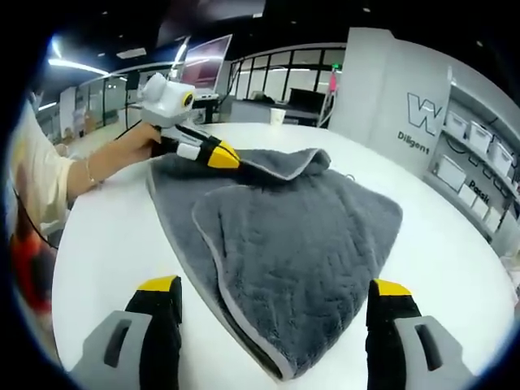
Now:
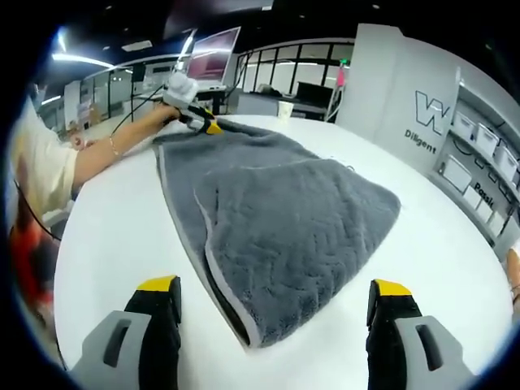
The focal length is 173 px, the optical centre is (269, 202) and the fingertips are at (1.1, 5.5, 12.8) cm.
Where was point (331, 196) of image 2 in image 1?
[337, 211]
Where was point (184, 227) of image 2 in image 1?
[186, 258]
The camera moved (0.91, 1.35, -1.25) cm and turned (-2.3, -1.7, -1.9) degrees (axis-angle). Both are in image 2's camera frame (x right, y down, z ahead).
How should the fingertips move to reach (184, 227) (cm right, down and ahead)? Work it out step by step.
Match in image 1: (186, 258)
Lens distortion: too large to triangulate
Estimated depth ≈ 16.9 cm
Right of the camera ≈ -9.3 cm
Down from the camera ≈ 2.7 cm
Offset = (right, down, depth) - fingertips = (-9.3, 2.7, 16.9) - (1.1, 5.5, 12.8) = (-10.4, -2.8, 4.1) cm
Would the fingertips close on that exact spot? no
